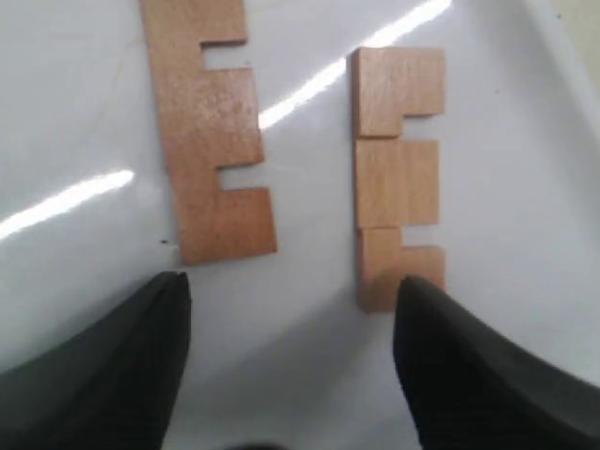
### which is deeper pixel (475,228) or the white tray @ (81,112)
pixel (475,228)

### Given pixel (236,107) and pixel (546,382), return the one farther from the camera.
pixel (236,107)

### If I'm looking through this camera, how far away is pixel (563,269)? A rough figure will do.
around 0.15 metres

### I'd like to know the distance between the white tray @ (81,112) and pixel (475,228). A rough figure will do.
around 0.12 metres

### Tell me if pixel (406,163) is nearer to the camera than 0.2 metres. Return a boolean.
true

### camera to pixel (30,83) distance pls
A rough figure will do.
around 0.12 metres

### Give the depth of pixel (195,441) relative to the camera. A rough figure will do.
around 0.14 metres

